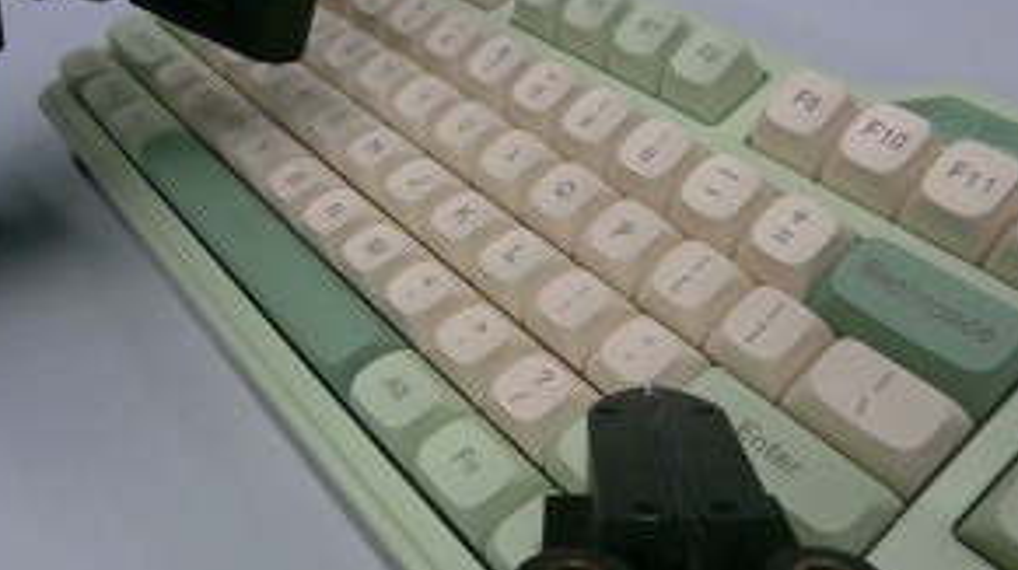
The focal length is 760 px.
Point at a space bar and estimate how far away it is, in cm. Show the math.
Position in the image: (320, 312)
Endpoints: (239, 277), (288, 232)
Apparent size = sqrt((288 - 239)^2 + (277 - 232)^2) = 67 px
Physical size: about 1.6 cm
Depth = focal length * physical size / apparent size = 760 * 1.6 / 67 = 18.1 cm
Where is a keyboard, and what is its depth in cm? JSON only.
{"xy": [519, 211], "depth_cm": 17.4}
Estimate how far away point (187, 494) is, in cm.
18.1
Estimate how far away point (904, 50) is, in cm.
21.7
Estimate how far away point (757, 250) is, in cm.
14.6
